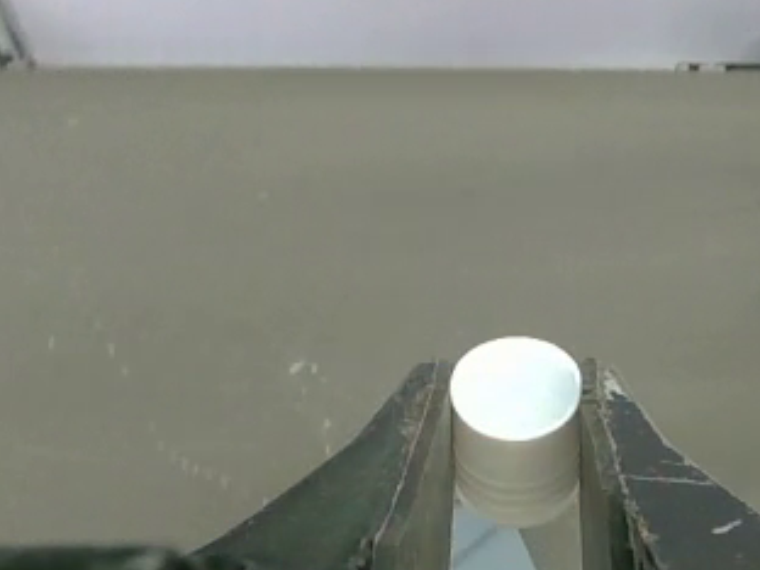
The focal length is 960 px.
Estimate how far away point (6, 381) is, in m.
0.573
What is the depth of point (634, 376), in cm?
54.1
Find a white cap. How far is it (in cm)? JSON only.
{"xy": [515, 388], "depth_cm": 13.7}
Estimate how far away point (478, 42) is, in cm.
84.2
